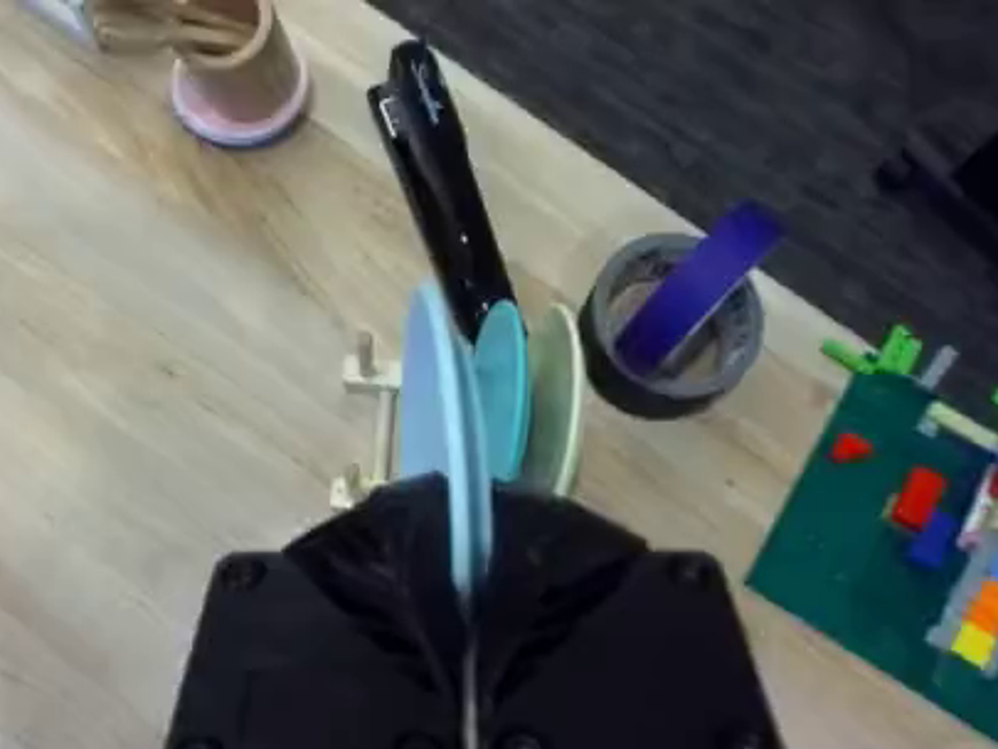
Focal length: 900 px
Using depth, how far is the black stapler at (437,183) from the tape roll at (676,311) in centimetres?
Roughly 15.4 cm.
the tape roll, width
Report lengths in centimetres.
Roughly 2.7 cm.
Need depth of the pink cup from the camera. Report lengths in centimetres.
Roughly 48.3 cm.
Work out which of the dish rack and the tape roll is closer to the camera.
The tape roll.
So how far away from us is the black stapler in this picture in centimetres?
Roughly 48.1 cm.
How long is it, the tape roll in centimetres?
Roughly 9.5 cm.
